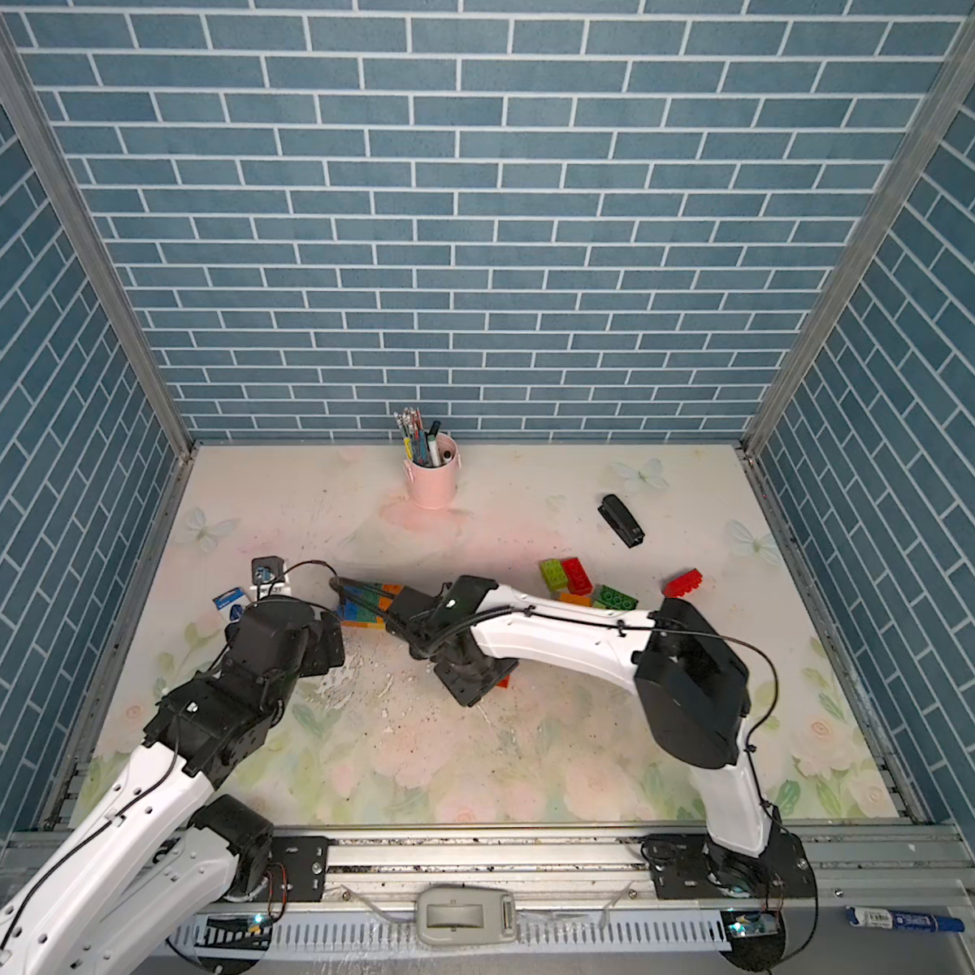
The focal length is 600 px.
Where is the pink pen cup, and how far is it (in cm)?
(432, 487), 108.9 cm
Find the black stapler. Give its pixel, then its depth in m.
(630, 534), 1.067 m
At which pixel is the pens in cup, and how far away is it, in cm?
(427, 454), 106.9 cm
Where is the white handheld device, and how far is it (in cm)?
(447, 916), 70.0 cm
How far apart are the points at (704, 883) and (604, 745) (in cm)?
19.3
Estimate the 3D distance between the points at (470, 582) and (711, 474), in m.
0.760
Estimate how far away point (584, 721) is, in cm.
87.7
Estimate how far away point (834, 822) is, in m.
0.811
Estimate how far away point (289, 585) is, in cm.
68.9
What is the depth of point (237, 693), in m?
0.564
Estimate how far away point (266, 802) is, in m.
0.804
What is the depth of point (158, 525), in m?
1.165
